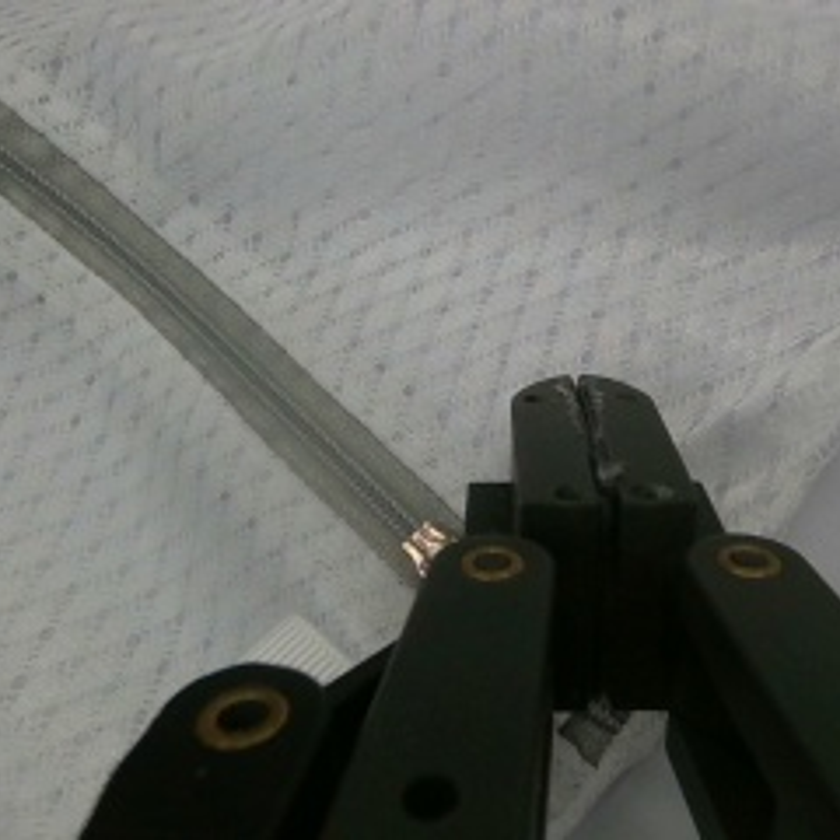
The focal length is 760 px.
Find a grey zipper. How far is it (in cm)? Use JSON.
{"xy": [379, 498], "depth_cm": 10.3}
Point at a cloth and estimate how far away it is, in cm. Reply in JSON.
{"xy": [677, 197], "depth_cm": 12.3}
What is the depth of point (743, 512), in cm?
9.1
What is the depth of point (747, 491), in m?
0.092
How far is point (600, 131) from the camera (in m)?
0.130
